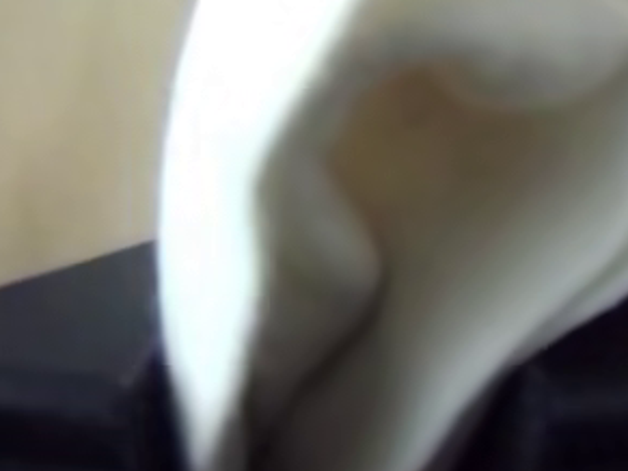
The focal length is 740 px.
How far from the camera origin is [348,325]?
0.224 feet

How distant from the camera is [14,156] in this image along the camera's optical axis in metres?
0.686

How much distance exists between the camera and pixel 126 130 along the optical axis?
609mm

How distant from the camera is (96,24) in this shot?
2.201 feet

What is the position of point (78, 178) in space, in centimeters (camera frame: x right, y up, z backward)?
(-20.4, 4.3, -62.4)

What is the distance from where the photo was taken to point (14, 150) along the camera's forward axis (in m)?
0.691

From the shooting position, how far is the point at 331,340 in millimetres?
69

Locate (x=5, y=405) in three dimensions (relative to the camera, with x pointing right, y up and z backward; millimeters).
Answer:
(-18, -11, -41)

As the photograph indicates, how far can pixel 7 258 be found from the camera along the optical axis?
65.0 cm

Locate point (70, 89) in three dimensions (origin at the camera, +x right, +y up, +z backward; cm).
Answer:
(-23.1, 12.9, -66.4)

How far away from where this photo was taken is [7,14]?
2.528 ft

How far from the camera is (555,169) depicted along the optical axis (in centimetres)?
6.1
